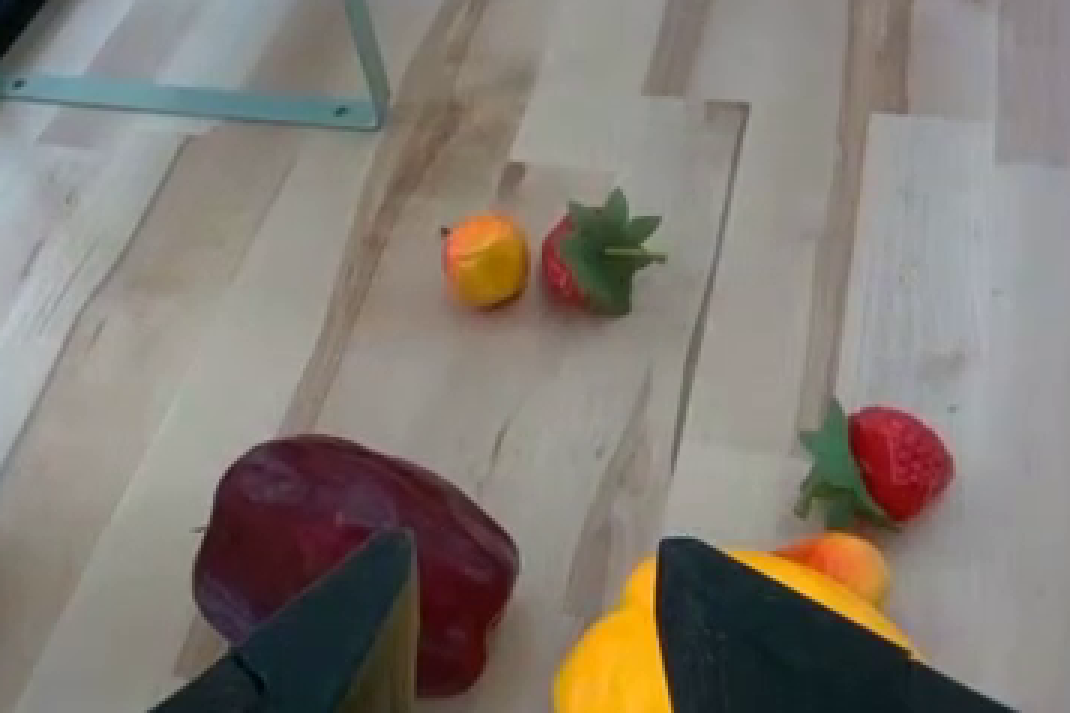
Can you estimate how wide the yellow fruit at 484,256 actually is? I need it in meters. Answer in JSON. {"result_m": 0.028}
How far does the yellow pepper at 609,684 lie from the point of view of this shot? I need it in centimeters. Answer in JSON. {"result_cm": 20.9}
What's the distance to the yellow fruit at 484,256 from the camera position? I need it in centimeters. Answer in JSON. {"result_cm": 32.6}
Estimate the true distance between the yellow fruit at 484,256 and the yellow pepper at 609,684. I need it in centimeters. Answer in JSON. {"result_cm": 16.2}
